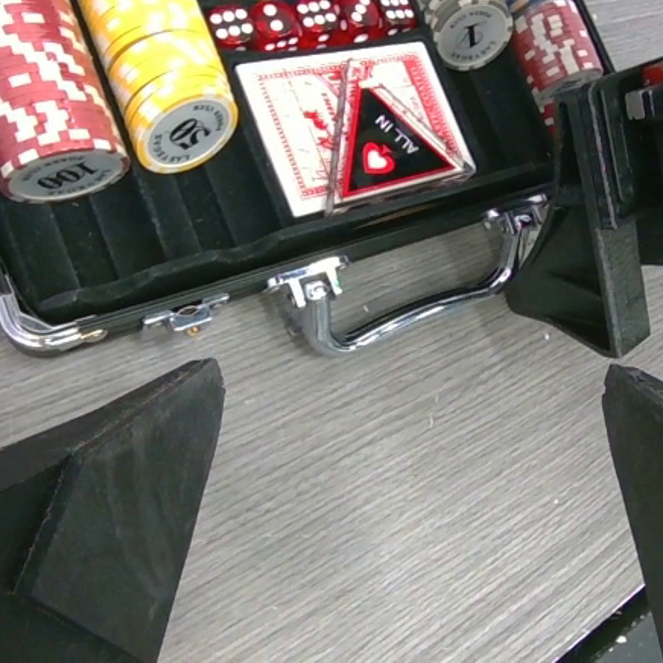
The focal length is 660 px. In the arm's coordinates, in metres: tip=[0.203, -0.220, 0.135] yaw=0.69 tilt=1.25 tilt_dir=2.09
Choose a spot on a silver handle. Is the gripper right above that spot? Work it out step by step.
Silver handle: at (312, 283)
Going straight down, the gripper lands at: (270, 441)
Gap right in the image ≈ 0.003 m
Gap up in the image ≈ 0.052 m
Image right, in the arm's axes = (cos(yaw), sin(yaw)) = (cos(0.69), sin(0.69)) = (0.771, 0.637)
Image up, in the arm's axes = (-sin(yaw), cos(yaw)) = (-0.637, 0.771)
Move = gap right × image right + gap up × image up = 0.003 × (0.771, 0.637) + 0.052 × (-0.637, 0.771) = (-0.031, 0.042) m
New position = tip + move = (0.203, -0.220) + (-0.031, 0.042) = (0.172, -0.178) m
Distance to move = √((-0.031)² + 0.042²) = 0.052 m
Lined up (within 0.02 m)? 0.052 ≥ 0.02, so no
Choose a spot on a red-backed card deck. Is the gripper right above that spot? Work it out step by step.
Red-backed card deck: at (362, 142)
Going straight down, the gripper lands at: (270, 441)
Gap right in the image ≈ 0.020 m
Gap up in the image ≈ 0.115 m
Image right, in the arm's axes = (cos(yaw), sin(yaw)) = (cos(0.69), sin(0.69)) = (0.771, 0.637)
Image up, in the arm's axes = (-sin(yaw), cos(yaw)) = (-0.637, 0.771)
Move = gap right × image right + gap up × image up = 0.020 × (0.771, 0.637) + 0.115 × (-0.637, 0.771) = (-0.058, 0.101) m
New position = tip + move = (0.203, -0.220) + (-0.058, 0.101) = (0.145, -0.119) m
Distance to move = √((-0.058)² + 0.101²) = 0.116 m
Lined up (within 0.02 m)? 0.116 ≥ 0.02, so no
